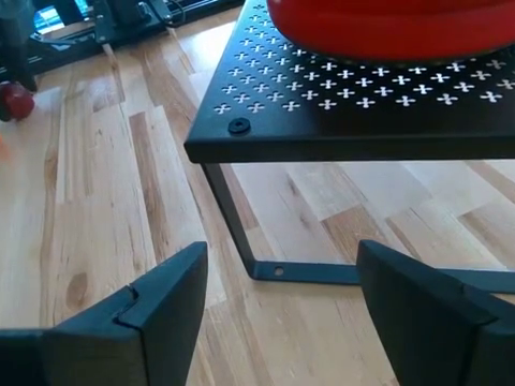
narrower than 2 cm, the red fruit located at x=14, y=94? no
